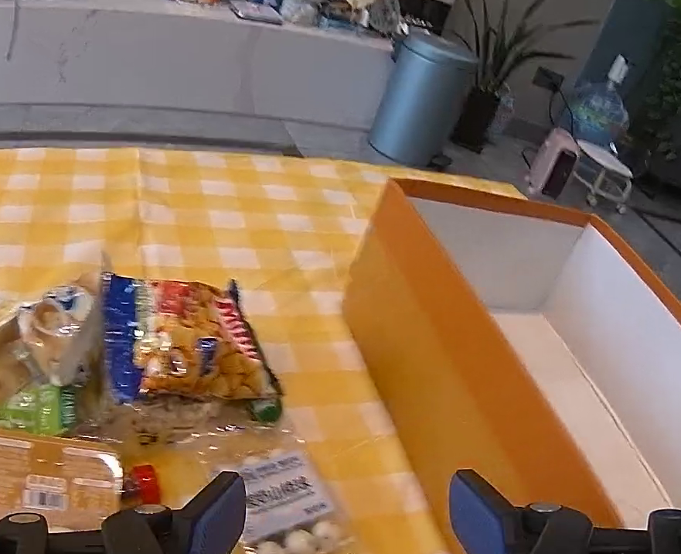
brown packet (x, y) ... [43, 480]
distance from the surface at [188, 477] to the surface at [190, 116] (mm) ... 1529
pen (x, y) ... Pen not visible.
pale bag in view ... Yes.
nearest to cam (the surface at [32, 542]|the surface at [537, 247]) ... surface at [32, 542]
